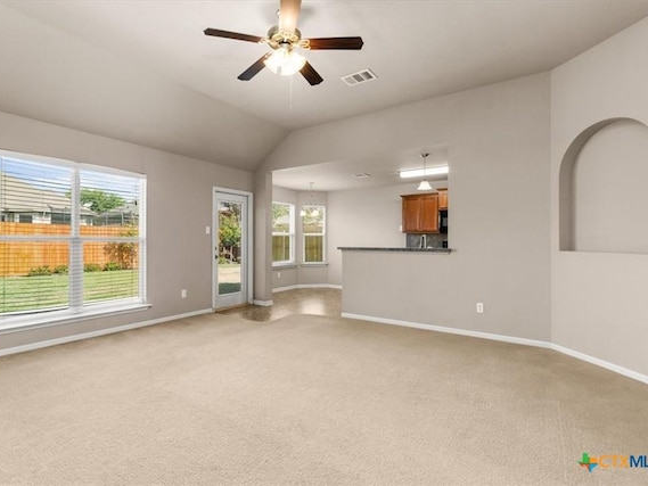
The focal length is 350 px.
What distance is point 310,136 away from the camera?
229 inches

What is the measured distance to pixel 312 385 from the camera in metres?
2.88

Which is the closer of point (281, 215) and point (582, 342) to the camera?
point (582, 342)

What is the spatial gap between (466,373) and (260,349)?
6.80 ft

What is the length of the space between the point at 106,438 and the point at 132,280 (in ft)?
10.8

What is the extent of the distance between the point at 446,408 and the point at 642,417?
129 centimetres

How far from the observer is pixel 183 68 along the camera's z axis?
377 centimetres

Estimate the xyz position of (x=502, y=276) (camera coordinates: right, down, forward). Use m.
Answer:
(2.15, 0.40, 4.27)

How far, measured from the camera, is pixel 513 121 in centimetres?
416

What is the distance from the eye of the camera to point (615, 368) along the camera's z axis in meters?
3.31

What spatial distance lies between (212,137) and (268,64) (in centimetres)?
293

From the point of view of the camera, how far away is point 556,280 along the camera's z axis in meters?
3.95

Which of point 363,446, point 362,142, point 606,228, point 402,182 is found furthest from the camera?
point 402,182

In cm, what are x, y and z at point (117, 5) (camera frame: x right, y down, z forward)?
(-164, -189, 270)

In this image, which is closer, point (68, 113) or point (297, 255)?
point (68, 113)

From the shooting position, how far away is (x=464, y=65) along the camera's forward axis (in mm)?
3798

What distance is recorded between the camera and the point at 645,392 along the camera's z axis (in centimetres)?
286

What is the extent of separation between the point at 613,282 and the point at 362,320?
9.77 ft

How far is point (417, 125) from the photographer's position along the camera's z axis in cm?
478

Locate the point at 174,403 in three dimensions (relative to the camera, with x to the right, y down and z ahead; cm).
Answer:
(-110, 118, 251)

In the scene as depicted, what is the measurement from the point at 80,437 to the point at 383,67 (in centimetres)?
414

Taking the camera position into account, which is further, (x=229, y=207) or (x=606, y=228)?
(x=229, y=207)

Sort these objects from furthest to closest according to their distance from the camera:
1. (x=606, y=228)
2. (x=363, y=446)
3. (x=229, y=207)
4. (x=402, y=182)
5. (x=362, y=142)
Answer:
(x=402, y=182)
(x=229, y=207)
(x=362, y=142)
(x=606, y=228)
(x=363, y=446)
